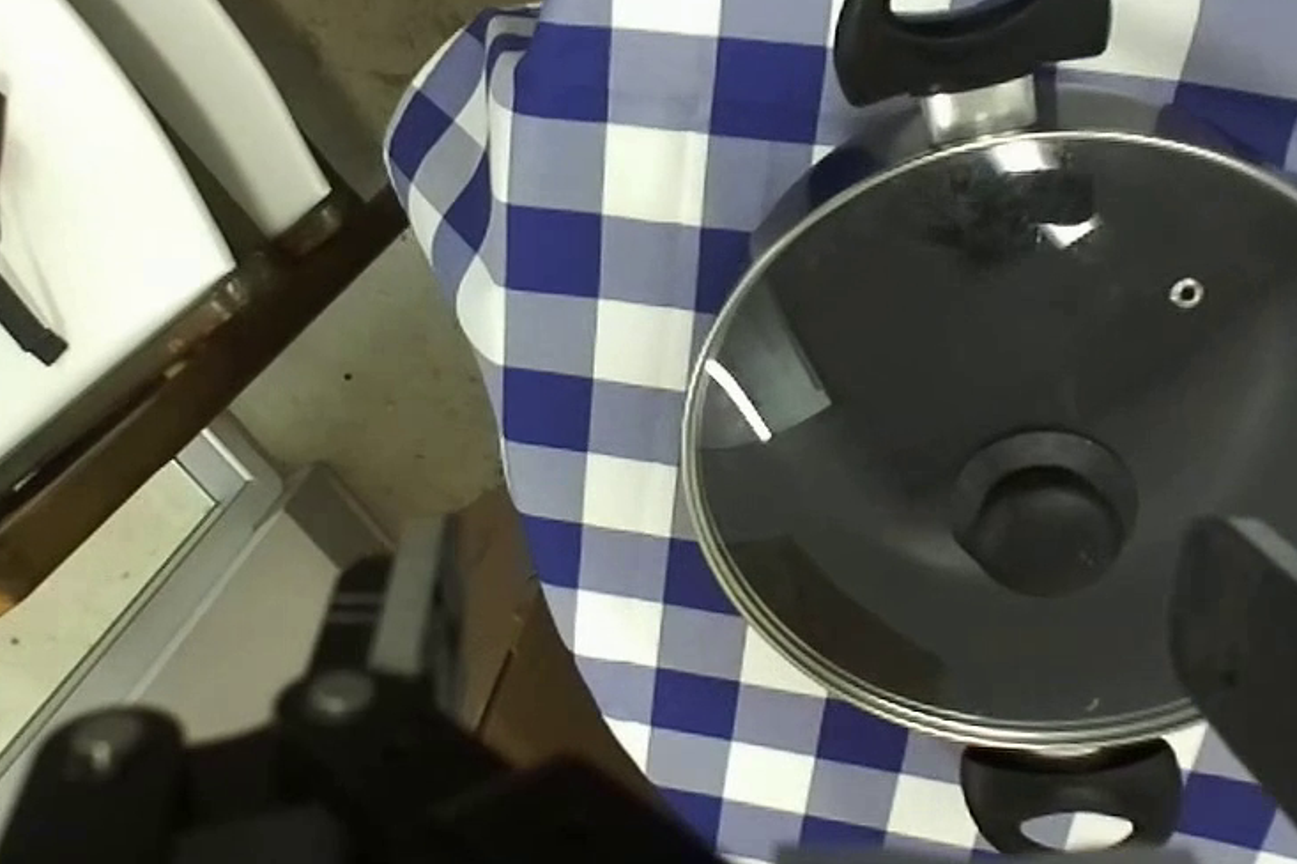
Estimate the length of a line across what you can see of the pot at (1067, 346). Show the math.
True span ~ 24.2 cm
Opposite edges: (786, 656), (1240, 155)
Span in the image = sqrt((1240 - 786)**2 + (656 - 155)**2) = 676 px
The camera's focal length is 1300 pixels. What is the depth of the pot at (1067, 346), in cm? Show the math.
Distance from the camera = focal length * true span / span in the image = 1300 * 24.2 / 676 = 46.5 cm
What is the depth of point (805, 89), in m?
0.532
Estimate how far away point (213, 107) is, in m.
0.952
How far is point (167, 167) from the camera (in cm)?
80.2
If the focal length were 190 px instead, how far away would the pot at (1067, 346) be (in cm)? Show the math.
Distance from the camera = focal length * true span / span in the image = 190 * 24.2 / 676 = 6.8 cm
